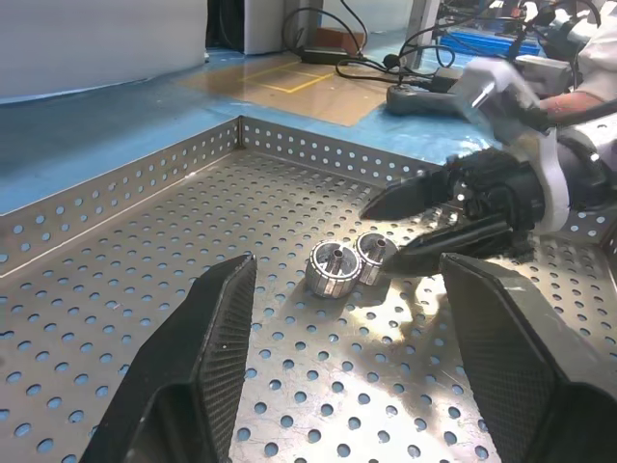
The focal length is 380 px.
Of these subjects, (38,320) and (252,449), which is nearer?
(252,449)

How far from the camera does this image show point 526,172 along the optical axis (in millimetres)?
229

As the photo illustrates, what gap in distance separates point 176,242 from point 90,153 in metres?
0.205

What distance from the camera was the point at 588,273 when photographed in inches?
11.55

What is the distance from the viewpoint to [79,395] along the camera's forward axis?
177mm

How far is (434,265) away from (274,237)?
0.422 ft

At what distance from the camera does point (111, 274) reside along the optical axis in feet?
0.821

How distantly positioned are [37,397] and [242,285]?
0.156 metres

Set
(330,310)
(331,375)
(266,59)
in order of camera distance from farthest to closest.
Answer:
(266,59) > (330,310) > (331,375)

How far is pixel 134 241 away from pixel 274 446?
0.187 metres

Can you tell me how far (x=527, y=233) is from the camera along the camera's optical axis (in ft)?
0.757

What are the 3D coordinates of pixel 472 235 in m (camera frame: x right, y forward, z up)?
(0.099, 0.226, -0.001)

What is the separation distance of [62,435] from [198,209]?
20.1 cm

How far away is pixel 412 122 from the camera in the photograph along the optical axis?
61.1 cm

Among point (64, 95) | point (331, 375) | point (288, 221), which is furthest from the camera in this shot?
point (64, 95)

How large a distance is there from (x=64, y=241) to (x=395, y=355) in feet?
0.807

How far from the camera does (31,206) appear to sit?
25.1cm

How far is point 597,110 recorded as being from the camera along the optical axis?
23.9 cm

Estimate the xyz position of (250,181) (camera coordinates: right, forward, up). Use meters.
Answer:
(-0.059, 0.384, 0.053)

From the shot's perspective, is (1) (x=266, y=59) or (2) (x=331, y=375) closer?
(2) (x=331, y=375)

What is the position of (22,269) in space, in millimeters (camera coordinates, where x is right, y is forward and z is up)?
(-190, 246, -23)

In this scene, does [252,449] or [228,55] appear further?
[228,55]

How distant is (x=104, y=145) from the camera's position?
0.429 m
